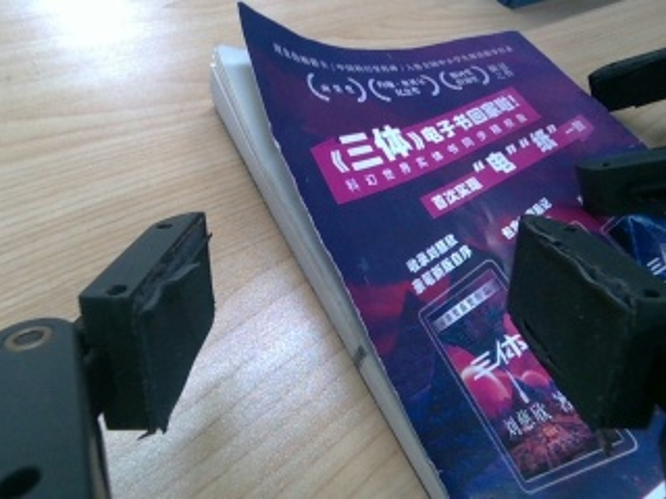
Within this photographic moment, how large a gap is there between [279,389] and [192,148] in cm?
10.2

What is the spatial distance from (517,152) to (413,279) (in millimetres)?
92

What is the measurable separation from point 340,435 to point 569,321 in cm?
7.4

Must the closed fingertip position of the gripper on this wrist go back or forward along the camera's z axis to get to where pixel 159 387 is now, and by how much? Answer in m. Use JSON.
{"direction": "back", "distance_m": 0.034}

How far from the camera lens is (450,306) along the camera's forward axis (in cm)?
14.7

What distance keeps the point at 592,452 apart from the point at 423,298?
6.5 cm

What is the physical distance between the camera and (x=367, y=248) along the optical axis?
5.79 inches

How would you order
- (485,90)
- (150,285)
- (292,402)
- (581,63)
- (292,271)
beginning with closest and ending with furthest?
(150,285) < (292,402) < (292,271) < (485,90) < (581,63)

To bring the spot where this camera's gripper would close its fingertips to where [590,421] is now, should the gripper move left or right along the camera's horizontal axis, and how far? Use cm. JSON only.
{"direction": "right", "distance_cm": 3.5}

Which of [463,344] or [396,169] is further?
[396,169]

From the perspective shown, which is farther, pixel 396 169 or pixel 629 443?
pixel 396 169

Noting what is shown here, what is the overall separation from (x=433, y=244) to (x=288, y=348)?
0.204ft

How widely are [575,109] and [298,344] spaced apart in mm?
186

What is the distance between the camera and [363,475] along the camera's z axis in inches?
4.92

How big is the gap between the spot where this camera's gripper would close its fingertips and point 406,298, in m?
0.037

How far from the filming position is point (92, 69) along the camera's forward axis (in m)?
0.196

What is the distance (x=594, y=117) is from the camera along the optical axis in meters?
0.225

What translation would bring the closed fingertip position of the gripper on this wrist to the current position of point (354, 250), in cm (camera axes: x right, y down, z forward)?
(-0.3, -0.2, 3.3)

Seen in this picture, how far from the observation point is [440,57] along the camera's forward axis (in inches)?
9.03

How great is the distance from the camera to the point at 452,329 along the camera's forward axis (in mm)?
142

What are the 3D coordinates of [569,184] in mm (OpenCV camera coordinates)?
(102, -28, 194)

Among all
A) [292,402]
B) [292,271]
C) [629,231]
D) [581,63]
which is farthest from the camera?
[581,63]

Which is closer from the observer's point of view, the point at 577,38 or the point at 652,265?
the point at 652,265

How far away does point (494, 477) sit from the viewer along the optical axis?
12.1 centimetres

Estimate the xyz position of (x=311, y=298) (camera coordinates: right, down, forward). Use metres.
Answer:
(-0.007, 0.016, 0.152)

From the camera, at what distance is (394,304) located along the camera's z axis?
14.0 cm

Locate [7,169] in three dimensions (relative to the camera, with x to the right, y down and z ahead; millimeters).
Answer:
(-117, -29, 161)
